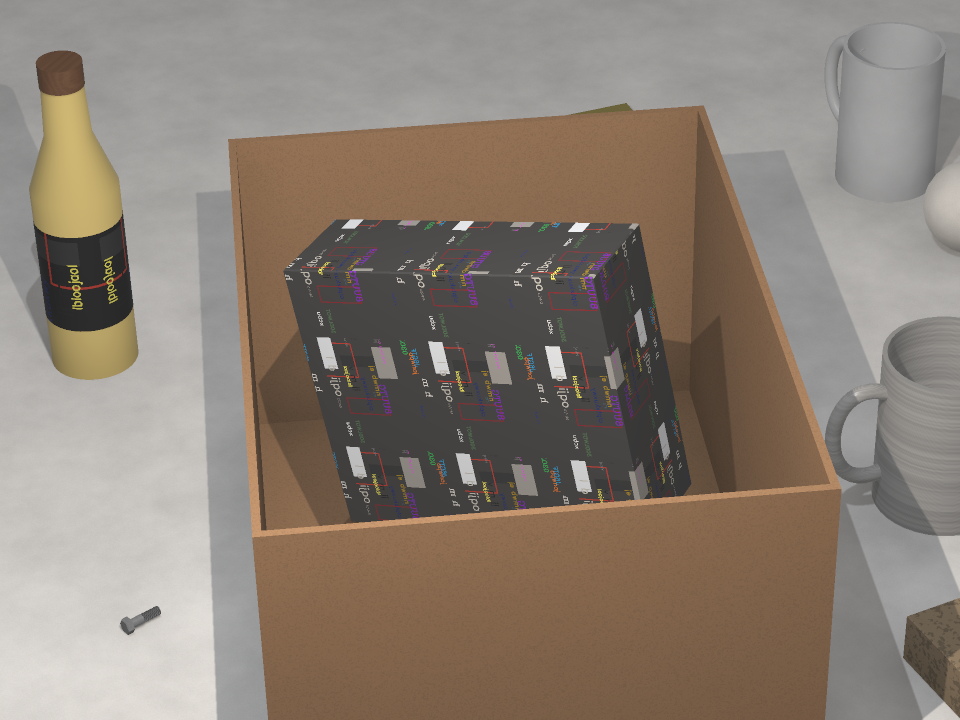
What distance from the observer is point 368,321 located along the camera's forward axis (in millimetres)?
1456

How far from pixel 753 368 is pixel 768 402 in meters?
0.044

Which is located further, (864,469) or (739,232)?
(864,469)

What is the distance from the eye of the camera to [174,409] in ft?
5.944

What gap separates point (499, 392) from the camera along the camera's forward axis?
1.441 metres

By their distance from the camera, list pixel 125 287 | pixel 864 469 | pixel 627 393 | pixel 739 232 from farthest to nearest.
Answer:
pixel 125 287
pixel 864 469
pixel 739 232
pixel 627 393

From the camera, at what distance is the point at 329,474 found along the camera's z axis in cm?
174.4

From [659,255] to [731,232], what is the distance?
15.0cm

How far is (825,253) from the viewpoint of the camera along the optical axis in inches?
76.98

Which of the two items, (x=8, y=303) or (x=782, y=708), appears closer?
(x=782, y=708)

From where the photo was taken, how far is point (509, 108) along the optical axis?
2140 millimetres

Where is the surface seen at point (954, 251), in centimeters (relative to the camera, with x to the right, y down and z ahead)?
(34.6, -7.9, 195.4)

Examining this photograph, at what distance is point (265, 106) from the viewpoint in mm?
2151

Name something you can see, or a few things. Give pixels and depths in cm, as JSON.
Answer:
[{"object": "mug", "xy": [886, 109], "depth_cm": 196.7}, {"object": "box", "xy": [487, 365], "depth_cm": 143.5}]

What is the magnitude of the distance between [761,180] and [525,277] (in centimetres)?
68.2

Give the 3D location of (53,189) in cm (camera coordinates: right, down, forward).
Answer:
(-28.0, -11.2, 176.2)

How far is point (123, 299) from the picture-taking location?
1.823 m

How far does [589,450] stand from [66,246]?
0.497 m
